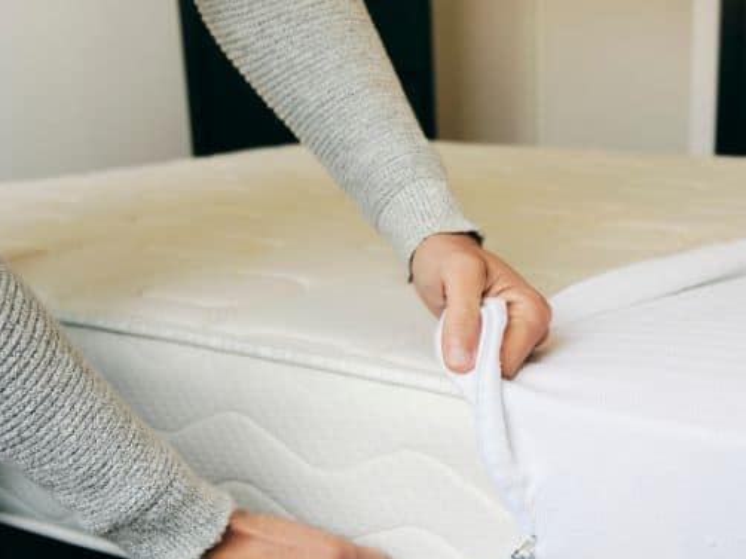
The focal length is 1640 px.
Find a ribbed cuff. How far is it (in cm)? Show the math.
Position in the image: (176, 527)
Edges: (127, 553), (229, 497)
Apparent size = sqrt((229 - 127)^2 + (553 - 497)^2) = 116 px
Actual size ≈ 8.0 cm
Depth = focal length * actual size / apparent size = 1640 * 8.0 / 116 = 113.1 cm
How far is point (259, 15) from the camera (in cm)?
126.8
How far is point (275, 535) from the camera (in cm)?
114.0
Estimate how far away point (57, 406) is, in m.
1.089
